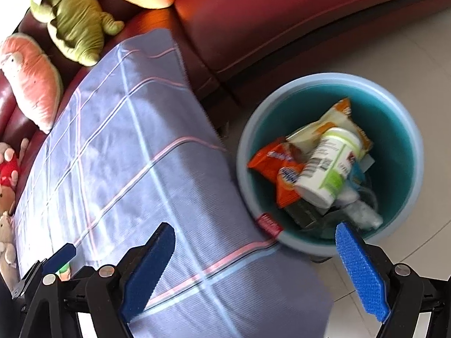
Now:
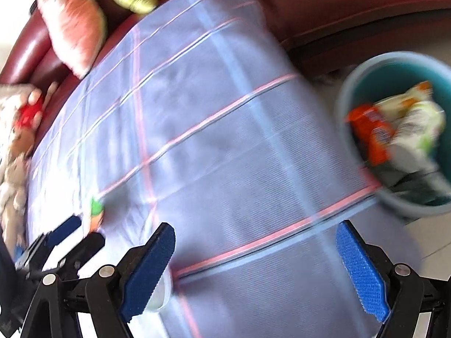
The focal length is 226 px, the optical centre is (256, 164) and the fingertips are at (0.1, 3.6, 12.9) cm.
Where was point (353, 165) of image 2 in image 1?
[238, 222]
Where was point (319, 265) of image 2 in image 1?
[213, 313]
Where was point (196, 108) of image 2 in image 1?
[116, 177]
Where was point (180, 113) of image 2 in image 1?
[107, 182]
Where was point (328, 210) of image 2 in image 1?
[212, 268]
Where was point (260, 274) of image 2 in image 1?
[172, 319]
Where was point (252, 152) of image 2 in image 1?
[154, 217]
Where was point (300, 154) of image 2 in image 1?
[186, 218]
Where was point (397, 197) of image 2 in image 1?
[306, 238]
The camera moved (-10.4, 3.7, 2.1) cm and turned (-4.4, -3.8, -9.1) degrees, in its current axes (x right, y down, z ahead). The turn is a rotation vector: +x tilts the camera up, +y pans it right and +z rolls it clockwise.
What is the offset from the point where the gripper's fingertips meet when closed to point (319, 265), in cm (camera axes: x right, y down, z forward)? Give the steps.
In image 1: (213, 313)
Lens distortion: too large to triangulate
Depth by eye ≈ 17.3 cm
Right of the camera ≈ 5.4 cm
Down from the camera ≈ 8.6 cm
From the fingertips = (right, down, depth) - fingertips = (5.4, 8.6, 17.3) - (0.1, 3.6, 12.9) = (5.3, 5.0, 4.4) cm
Between the fingers? no
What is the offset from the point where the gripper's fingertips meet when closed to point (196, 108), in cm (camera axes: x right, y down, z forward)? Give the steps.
In image 1: (116, 177)
Lens distortion: too large to triangulate
Depth by eye ≈ 27.1 cm
Right of the camera ≈ -7.5 cm
Down from the camera ≈ -7.0 cm
From the fingertips = (right, down, depth) - fingertips = (-7.5, -7.0, 27.1) - (0.1, 3.6, 12.9) = (-7.6, -10.6, 14.2) cm
Between the fingers? no
